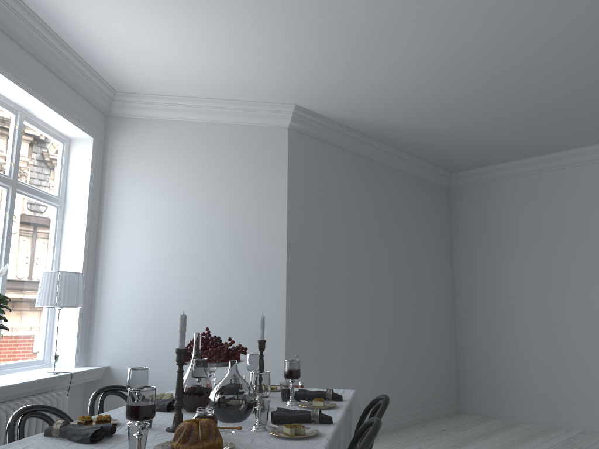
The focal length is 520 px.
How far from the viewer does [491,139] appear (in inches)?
240

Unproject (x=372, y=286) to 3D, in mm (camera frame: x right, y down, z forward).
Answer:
(847, 719, 5984)

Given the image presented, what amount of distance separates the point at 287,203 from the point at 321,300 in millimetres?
1060

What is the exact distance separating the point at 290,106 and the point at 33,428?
3473 mm

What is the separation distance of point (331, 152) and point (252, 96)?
1.17 m

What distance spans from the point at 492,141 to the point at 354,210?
6.13 feet

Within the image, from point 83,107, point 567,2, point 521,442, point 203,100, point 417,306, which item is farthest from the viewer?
point 417,306

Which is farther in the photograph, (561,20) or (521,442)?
(521,442)

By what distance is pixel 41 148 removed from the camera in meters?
4.40

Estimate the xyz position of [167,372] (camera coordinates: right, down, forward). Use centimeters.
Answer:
(-118, 132, 465)

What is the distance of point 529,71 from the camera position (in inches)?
174

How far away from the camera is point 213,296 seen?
4.83 meters

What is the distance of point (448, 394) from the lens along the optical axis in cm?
696

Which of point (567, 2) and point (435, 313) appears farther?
point (435, 313)

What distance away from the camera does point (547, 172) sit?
22.1ft

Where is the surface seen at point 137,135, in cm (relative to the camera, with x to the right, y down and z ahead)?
(-156, -85, 498)

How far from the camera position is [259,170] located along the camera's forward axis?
16.8ft

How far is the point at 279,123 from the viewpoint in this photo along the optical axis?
5199 millimetres

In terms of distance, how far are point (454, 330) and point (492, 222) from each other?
5.26 ft

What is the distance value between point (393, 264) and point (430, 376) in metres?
1.59

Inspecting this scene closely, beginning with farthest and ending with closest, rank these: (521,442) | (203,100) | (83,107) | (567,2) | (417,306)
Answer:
1. (417,306)
2. (521,442)
3. (203,100)
4. (83,107)
5. (567,2)

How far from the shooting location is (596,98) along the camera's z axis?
16.2 ft

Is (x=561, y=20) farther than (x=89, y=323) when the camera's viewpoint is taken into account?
No
